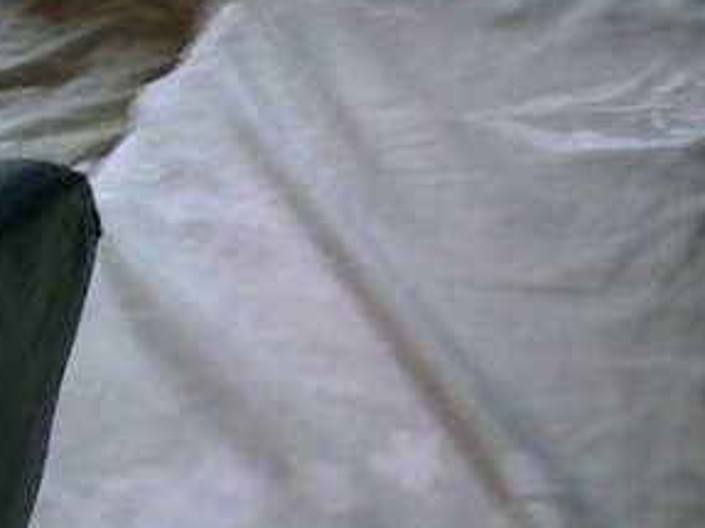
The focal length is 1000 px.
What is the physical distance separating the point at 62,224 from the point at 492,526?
0.748 ft

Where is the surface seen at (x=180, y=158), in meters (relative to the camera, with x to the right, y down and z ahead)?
(-0.085, -0.052, 0.487)

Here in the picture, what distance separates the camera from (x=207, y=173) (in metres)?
0.474

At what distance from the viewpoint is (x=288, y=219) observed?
43.5 centimetres

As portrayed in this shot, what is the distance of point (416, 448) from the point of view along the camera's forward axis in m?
0.325

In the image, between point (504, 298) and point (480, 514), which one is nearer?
point (480, 514)

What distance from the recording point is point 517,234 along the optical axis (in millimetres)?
403

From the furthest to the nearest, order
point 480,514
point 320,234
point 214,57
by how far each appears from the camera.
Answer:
point 214,57
point 320,234
point 480,514

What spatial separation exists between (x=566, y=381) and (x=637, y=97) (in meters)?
0.191

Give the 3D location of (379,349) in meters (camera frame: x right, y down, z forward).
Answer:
(0.010, 0.032, 0.364)

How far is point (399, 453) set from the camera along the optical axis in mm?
324

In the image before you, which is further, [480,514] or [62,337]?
[480,514]

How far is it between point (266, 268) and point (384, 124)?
0.114 meters

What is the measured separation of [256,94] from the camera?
20.46 inches

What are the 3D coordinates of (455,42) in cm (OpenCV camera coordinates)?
(5.7, -12.2, 53.2)

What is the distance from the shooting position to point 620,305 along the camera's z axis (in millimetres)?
361

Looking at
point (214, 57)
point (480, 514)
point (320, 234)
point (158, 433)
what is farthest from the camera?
point (214, 57)

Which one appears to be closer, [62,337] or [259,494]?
[62,337]

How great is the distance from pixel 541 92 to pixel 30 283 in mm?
425

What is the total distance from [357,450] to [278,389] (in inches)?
1.71

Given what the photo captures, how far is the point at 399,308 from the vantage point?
1.239 ft

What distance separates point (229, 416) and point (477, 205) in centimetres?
14.5

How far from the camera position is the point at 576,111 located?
464 mm
